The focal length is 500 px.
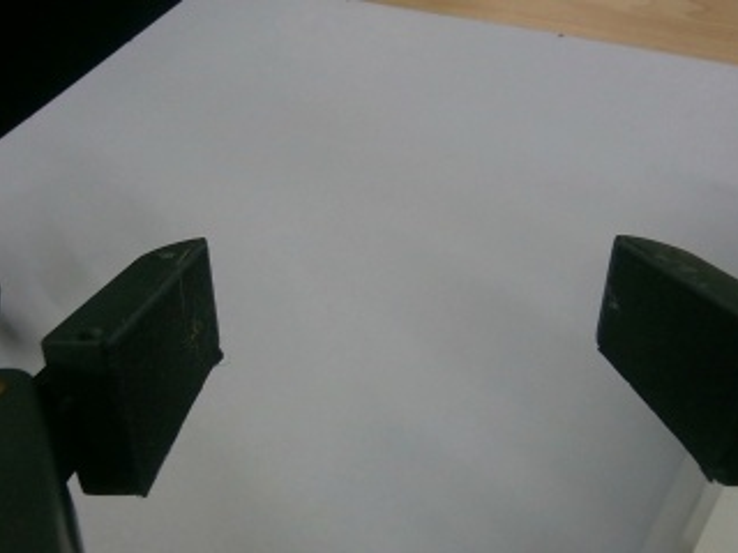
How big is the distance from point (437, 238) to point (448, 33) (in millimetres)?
197

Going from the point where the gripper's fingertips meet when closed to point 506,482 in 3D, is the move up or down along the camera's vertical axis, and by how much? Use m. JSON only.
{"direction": "down", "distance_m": 0.072}

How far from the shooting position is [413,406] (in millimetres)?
222

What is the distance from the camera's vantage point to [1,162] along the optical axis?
452mm

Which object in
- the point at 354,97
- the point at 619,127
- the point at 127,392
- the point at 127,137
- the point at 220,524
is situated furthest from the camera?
the point at 127,137

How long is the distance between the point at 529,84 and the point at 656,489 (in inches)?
9.71

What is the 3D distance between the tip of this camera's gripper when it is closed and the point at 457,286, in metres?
0.143

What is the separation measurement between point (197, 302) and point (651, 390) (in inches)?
3.23

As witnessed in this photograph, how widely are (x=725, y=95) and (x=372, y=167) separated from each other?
20.1cm

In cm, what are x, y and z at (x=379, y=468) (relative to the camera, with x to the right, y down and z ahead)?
(0.4, 8.1, 21.1)

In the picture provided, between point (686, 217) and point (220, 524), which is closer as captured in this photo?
point (220, 524)

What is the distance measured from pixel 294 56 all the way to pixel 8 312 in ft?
0.944

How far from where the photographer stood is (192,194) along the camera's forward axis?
0.351 m

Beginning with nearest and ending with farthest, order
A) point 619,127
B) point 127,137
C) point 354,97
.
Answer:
point 619,127 → point 354,97 → point 127,137

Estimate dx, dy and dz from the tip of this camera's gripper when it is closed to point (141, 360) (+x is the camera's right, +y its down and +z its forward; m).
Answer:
(-0.043, 0.004, -0.039)

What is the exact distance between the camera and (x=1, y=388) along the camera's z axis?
0.066 metres

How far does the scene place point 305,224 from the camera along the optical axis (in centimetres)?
30.4

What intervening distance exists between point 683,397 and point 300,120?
331mm

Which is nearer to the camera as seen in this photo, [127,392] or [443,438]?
[127,392]

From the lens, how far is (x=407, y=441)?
214 mm

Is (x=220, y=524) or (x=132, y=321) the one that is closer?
(x=132, y=321)

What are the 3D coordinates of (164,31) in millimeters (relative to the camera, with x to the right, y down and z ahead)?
(-210, -253, 515)

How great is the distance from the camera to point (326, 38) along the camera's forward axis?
0.422 meters

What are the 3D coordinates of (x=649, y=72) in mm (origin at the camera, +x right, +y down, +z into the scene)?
(169, -123, 298)

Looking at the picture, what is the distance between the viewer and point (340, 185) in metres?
0.315

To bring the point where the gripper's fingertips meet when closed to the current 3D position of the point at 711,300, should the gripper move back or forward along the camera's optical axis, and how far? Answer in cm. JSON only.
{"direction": "back", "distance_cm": 3.8}

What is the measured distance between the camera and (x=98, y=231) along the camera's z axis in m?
0.357
